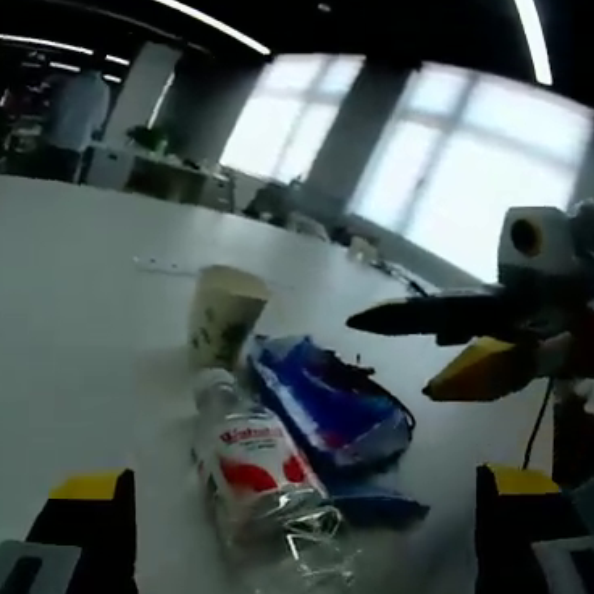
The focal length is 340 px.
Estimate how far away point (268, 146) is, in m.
3.63
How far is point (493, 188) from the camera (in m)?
2.11
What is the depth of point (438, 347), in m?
0.72
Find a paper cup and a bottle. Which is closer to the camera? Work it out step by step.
Paper cup: pixel (231, 297), depth ≈ 26.5 cm
Bottle: pixel (278, 520), depth ≈ 13.8 cm
Compare the depths: 13.8 < 26.5
Closer to the camera: bottle
